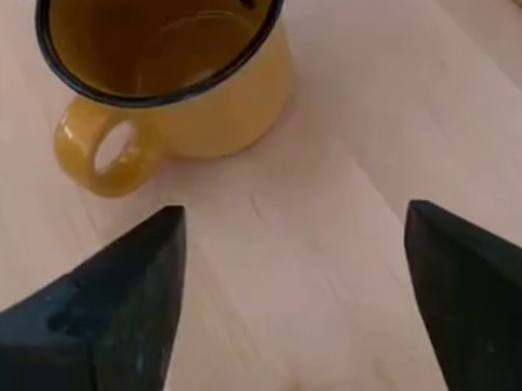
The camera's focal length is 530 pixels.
Prompt: From the wrist camera view, how far is the translucent amber-yellow mug at (168, 58) from the fingertips (inches)? A rough figure will do.
Response: Around 8 inches

